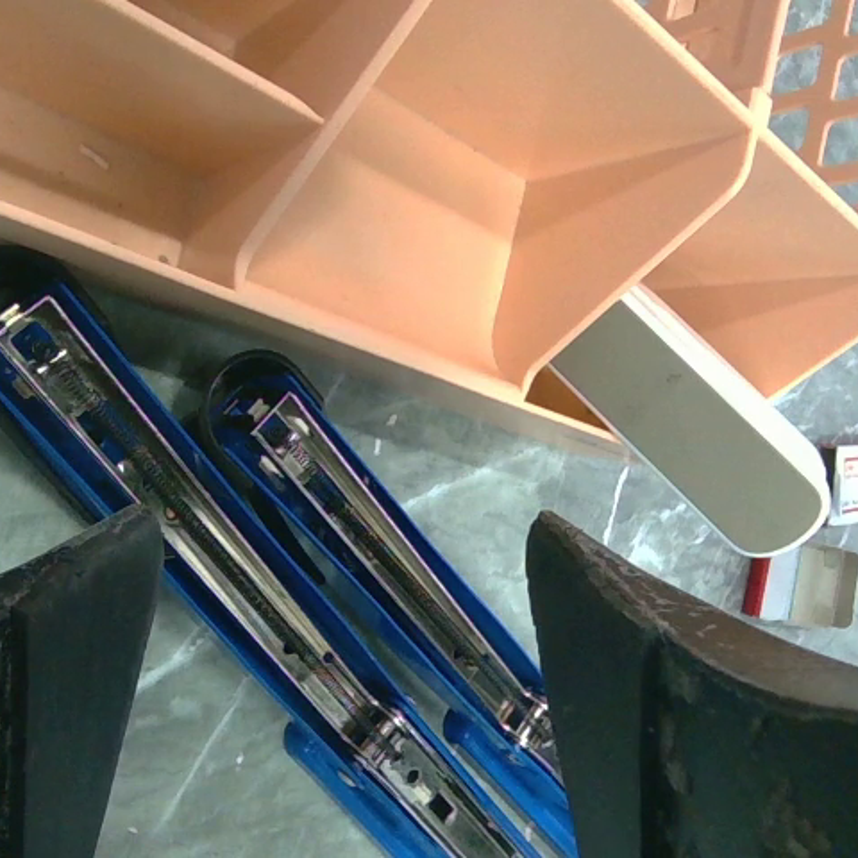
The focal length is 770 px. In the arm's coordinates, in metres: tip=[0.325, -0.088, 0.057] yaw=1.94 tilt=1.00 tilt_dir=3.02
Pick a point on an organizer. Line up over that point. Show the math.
Organizer: at (392, 179)
Going straight down, the gripper lands at: (258, 503)
Error right in the picture ≈ 0.028 m
Error up in the picture ≈ 0.075 m
Picture right, in the arm's axes = (cos(yaw), sin(yaw)) = (cos(1.94), sin(1.94)) = (-0.361, 0.933)
Picture up, in the arm's axes = (-sin(yaw), cos(yaw)) = (-0.933, -0.361)
Move = error right · picture right + error up · picture up = 0.028 · (-0.361, 0.933) + 0.075 · (-0.933, -0.361) = (-0.080, -0.001) m
New position = tip + move = (0.325, -0.088) + (-0.080, -0.001) = (0.245, -0.089) m
Distance to move = √((-0.080)² + (-0.001)²) = 0.080 m
Lined up already (within 0.02 m)? 0.080 ≥ 0.02, so no
